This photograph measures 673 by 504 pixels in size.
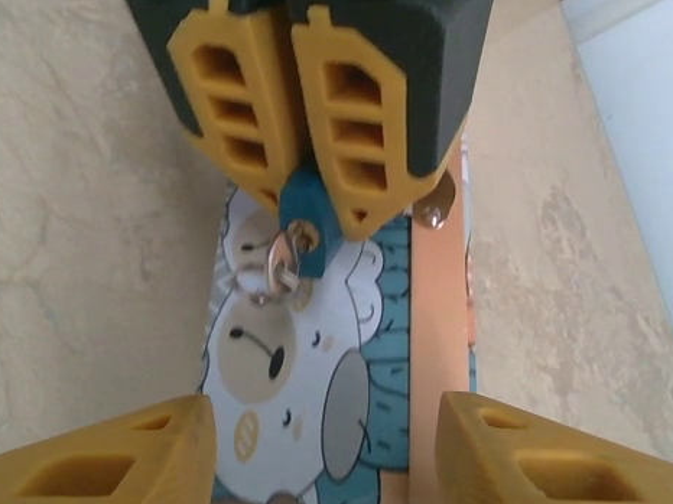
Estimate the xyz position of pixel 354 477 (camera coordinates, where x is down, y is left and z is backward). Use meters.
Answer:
(0.050, -0.004, -0.130)

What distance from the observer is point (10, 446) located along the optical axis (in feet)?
0.615

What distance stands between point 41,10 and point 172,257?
0.386 feet

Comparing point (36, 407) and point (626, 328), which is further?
point (626, 328)

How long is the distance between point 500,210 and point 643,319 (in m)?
0.217

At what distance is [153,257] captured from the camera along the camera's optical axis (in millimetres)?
236

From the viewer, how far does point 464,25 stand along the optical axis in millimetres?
93

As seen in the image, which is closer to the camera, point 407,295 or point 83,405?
point 407,295

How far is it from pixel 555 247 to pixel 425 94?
0.402 m

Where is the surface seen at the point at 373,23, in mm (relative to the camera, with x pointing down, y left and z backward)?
(-35, -6, -85)

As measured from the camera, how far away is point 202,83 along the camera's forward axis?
0.110 m

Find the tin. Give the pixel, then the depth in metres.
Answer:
[298, 390], 0.138 metres

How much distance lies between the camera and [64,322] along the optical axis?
0.207 m

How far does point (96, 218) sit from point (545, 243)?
34.5 cm

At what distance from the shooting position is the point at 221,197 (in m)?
0.265

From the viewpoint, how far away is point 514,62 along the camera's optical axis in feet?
1.649

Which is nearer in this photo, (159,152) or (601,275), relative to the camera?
(159,152)

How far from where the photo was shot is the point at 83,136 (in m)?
0.228
